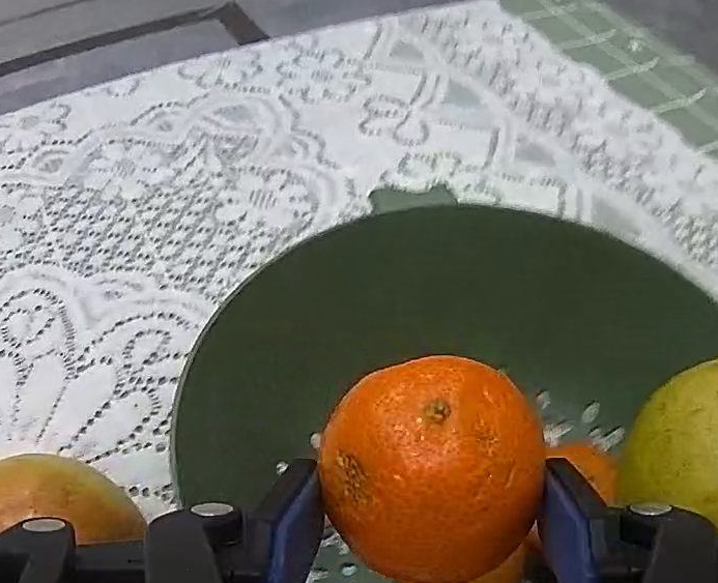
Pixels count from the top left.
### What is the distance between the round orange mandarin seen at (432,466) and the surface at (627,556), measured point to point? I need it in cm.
4.0

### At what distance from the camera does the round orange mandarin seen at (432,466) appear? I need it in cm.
13.0

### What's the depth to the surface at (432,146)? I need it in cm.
45.5

